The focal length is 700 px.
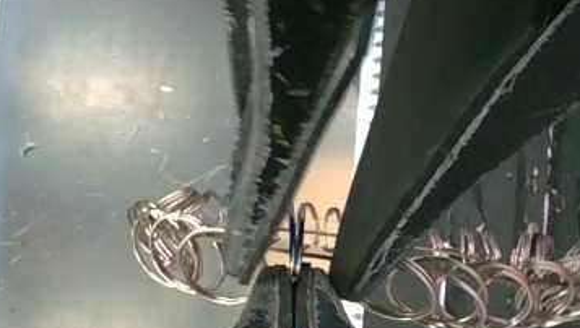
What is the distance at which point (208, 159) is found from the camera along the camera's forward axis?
52.6cm

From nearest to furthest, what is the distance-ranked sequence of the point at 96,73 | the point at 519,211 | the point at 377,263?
the point at 377,263
the point at 519,211
the point at 96,73

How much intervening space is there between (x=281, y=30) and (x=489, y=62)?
3.0 centimetres

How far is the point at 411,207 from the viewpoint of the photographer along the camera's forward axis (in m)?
0.11

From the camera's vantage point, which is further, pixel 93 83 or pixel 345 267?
pixel 93 83

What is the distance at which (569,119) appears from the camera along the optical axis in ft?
1.42

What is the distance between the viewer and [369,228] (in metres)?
0.12

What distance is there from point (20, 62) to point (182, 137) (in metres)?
0.18

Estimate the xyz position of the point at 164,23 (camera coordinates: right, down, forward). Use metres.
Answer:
(-0.097, -0.110, 0.556)

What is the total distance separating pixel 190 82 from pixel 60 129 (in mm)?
126

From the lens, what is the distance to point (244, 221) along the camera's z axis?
114mm

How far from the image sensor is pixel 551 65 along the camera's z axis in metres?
0.09

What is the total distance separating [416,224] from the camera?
11.4 cm

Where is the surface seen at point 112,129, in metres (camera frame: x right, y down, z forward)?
(-0.140, -0.027, 0.563)

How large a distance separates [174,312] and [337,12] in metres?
0.47

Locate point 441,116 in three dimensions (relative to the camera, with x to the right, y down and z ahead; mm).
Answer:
(23, -7, 105)

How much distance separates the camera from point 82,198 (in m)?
0.57

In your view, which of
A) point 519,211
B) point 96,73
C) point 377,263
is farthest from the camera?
point 96,73

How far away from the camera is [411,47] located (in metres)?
0.12

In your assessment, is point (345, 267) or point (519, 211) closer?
point (345, 267)

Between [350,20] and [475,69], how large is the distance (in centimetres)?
2.6
